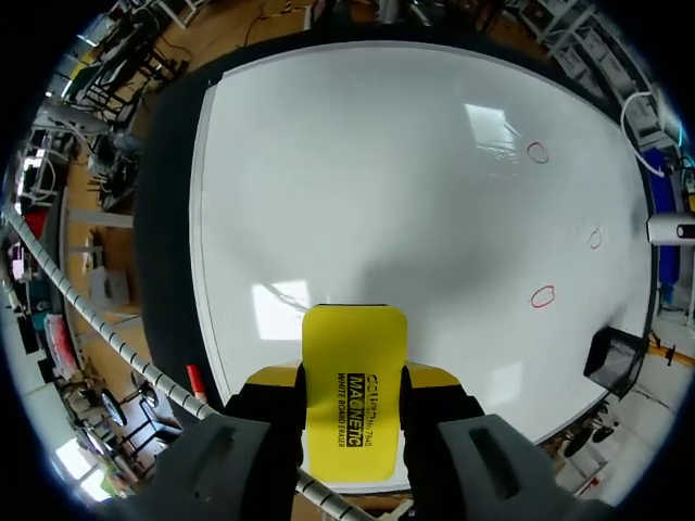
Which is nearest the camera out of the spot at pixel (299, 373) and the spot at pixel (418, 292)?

Should be the spot at pixel (299, 373).

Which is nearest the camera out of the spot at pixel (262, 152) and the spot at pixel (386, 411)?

Should be the spot at pixel (386, 411).

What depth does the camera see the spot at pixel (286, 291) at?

7.5 inches from the camera.

